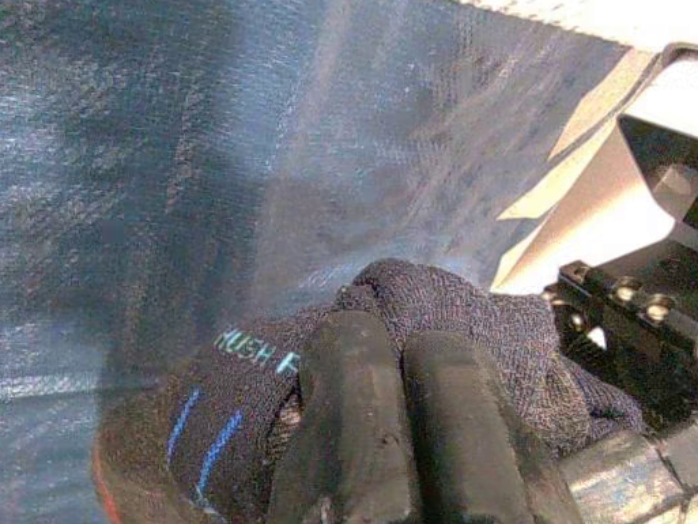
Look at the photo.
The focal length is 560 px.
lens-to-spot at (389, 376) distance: 73 millimetres
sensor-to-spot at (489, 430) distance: 65 millimetres
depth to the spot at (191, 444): 108 millimetres
